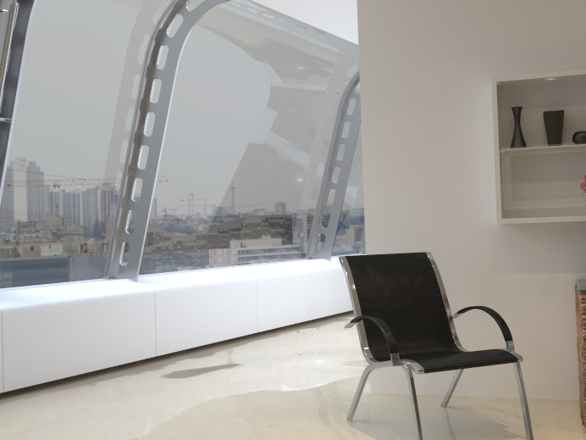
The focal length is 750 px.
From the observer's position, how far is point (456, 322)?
4898mm

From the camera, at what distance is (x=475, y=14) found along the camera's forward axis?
4.86 meters

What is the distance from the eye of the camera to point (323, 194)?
9.71 m

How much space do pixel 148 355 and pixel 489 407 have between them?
3154 mm

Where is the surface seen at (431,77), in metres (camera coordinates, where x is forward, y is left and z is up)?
(4.95, -0.92, 0.95)

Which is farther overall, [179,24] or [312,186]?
[312,186]

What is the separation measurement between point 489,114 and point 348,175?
4.75 m

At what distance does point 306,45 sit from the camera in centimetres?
817

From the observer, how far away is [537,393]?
473cm

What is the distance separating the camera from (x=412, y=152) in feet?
16.4

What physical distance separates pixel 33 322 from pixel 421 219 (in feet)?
9.55

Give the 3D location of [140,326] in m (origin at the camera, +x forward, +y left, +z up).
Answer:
(6.49, 1.30, -0.91)

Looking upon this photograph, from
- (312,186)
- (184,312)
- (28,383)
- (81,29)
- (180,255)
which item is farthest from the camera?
(312,186)

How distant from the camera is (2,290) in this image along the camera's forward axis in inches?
230

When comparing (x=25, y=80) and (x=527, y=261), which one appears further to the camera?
(x=25, y=80)

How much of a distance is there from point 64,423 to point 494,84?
336 cm

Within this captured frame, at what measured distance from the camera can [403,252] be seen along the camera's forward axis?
16.5 ft

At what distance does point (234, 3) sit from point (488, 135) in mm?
3047

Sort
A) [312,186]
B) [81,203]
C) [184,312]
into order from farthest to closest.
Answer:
[312,186]
[184,312]
[81,203]

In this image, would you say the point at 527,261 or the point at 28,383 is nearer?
the point at 527,261

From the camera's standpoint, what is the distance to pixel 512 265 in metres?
4.78

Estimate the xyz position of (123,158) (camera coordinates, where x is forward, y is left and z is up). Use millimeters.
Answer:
(6669, 1494, 538)

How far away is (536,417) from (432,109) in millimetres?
2037
